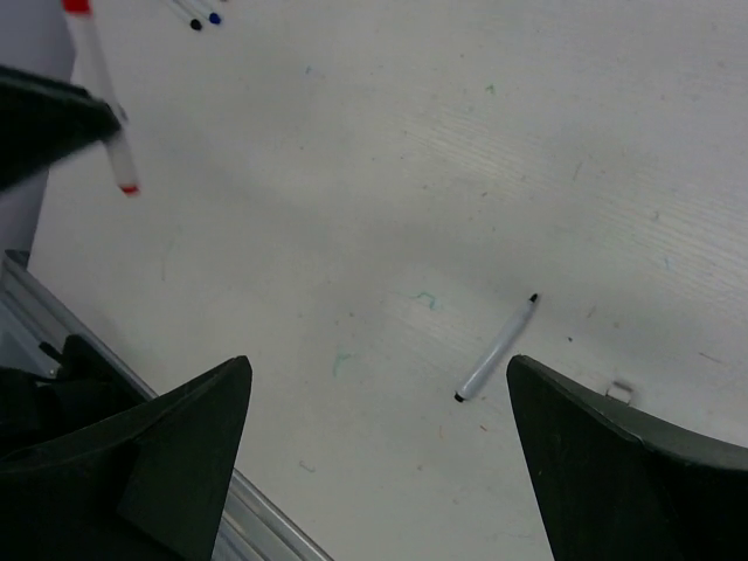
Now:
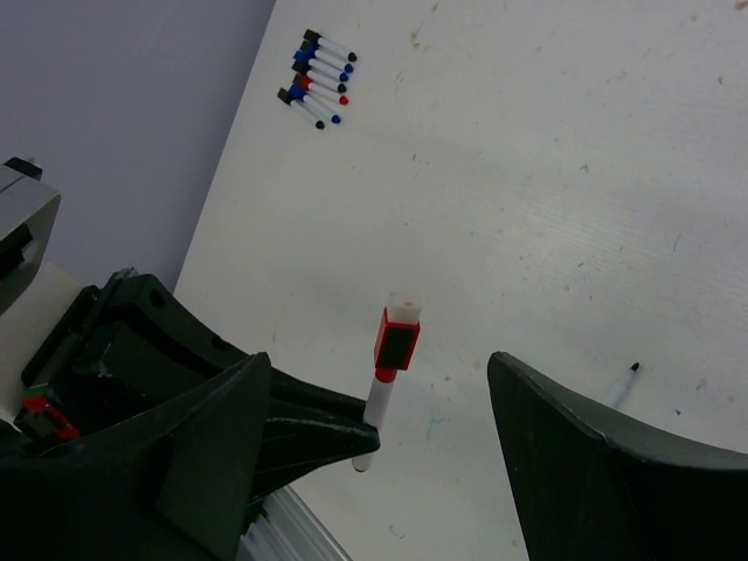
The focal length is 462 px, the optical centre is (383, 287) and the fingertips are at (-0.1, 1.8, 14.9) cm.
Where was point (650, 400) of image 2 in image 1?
[546, 329]
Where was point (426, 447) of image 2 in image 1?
[332, 383]
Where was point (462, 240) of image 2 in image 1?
[363, 167]
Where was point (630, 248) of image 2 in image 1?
[533, 177]
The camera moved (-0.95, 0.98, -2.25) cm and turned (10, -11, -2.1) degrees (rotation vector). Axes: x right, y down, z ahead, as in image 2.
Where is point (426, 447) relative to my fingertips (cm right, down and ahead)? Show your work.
Same point in image 1: (332, 383)
Lens distortion: small
Corrected for the turn = (332, 383) rotated by (-10, 11, 2.1) degrees = (416, 470)
Shift in y = 470 - 447 = 23 px
Pixels from centre = 470 - 287 = 183 px
Depth = (focal length × move down - pixels from centre × move ahead) / shift = (462 × 0.98 - 183 × (-2.25)) / 23 = (452.76 - (-411.75)) / 23 = 864.51 / 23 = 37.6 cm
Right of the camera = (x - centre x) × depth / focal length = (426 - 383) × 37.6 / 462 = 3.5 cm
Down from the camera = (y - centre y) × depth / focal length = (447 - 287) × 37.6 / 462 = 13.0 cm
Offset = (right, down, depth) - fingertips = (3.5, 13.0, 37.6) - (-0.1, 1.8, 14.9) = (3.6, 11.2, 22.7) cm
If I closed now, would that point be between the fingertips? no
